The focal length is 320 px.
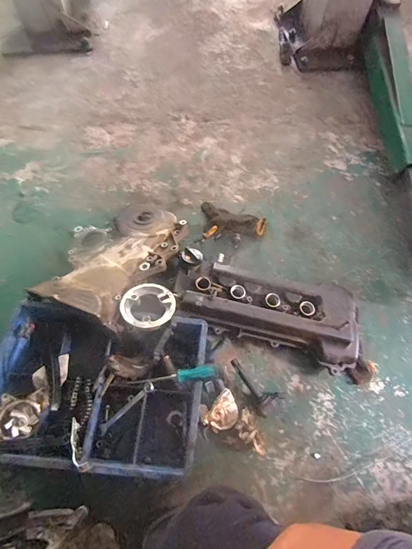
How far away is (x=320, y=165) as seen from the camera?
3.593 ft

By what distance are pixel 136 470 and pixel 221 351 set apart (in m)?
0.305

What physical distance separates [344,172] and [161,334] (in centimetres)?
83.7

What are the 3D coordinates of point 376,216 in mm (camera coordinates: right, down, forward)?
(542, -185, 1032)

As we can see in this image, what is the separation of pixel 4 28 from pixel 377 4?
143.4 cm

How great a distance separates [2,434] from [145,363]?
0.956 ft

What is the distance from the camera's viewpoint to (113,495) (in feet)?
2.125

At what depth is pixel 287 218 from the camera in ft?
3.241

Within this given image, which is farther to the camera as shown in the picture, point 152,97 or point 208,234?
point 152,97

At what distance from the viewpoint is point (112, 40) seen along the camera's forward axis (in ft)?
4.405

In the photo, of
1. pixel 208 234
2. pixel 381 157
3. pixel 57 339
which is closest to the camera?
pixel 57 339

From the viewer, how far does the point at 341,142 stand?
1.163 meters

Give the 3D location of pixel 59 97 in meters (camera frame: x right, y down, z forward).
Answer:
(-0.521, -0.630, 1.155)

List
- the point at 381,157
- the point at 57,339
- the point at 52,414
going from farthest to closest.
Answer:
the point at 381,157 > the point at 57,339 > the point at 52,414

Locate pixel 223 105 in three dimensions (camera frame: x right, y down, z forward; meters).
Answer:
(0.065, -0.612, 1.177)

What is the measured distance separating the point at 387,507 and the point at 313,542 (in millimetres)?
588

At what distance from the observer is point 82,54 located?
1284 millimetres

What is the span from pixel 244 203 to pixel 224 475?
72.0 cm

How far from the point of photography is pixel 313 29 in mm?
1329

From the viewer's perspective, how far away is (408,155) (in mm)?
980

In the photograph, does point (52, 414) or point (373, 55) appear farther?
point (373, 55)

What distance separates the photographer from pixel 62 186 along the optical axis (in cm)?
100.6

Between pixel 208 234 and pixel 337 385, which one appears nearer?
pixel 337 385
